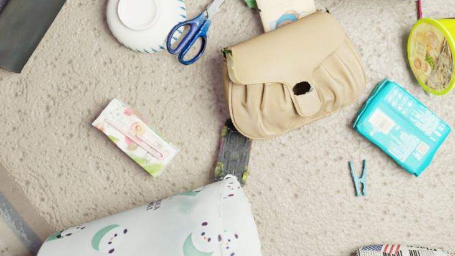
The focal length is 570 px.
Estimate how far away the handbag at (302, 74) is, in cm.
80.6
